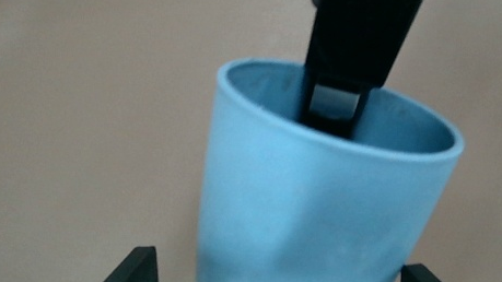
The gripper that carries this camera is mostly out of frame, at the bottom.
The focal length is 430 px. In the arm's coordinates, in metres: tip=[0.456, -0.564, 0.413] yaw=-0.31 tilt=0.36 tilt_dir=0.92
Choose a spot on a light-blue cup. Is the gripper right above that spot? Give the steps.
Light-blue cup: at (313, 215)
Going straight down, the gripper lands at: (281, 274)
Offset right in the image ≈ 0.008 m
Offset up in the image ≈ 0.021 m
Image right, in the arm's axes = (cos(yaw), sin(yaw)) = (cos(-0.31), sin(-0.31)) = (0.952, -0.305)
Image up, in the arm's axes = (-sin(yaw), cos(yaw)) = (0.305, 0.952)
Move = offset right × image right + offset up × image up = 0.008 × (0.952, -0.305) + 0.021 × (0.305, 0.952) = (0.014, 0.018) m
Goal = tip + move = (0.456, -0.564) + (0.014, 0.018) = (0.470, -0.546) m
Length of the move = √(0.014² + 0.018²) = 0.023 m
Lined up (within 0.02 m)? 0.023 ≥ 0.02, so no
